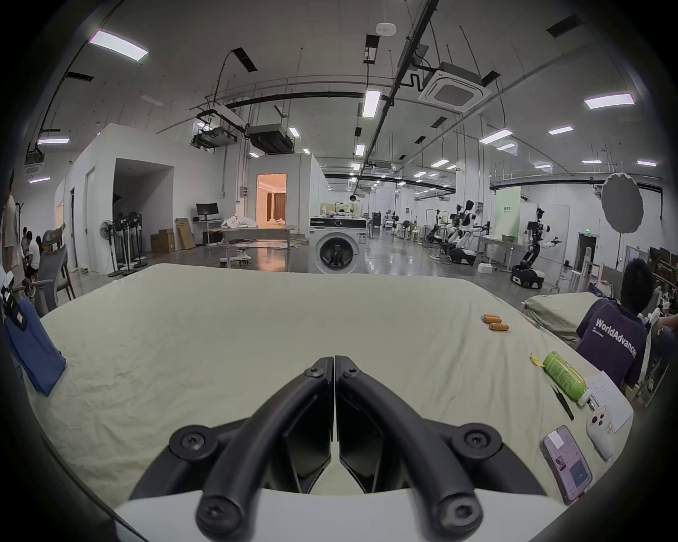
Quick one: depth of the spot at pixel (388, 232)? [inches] 301 in, roughly.
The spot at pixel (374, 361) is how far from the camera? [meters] That's 0.40 m.
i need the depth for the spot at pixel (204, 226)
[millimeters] Roughly 5323 mm.
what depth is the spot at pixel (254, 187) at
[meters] Estimated at 6.45 m.
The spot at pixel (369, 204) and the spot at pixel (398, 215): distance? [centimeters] 123 cm
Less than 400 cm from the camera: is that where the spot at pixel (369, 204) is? no
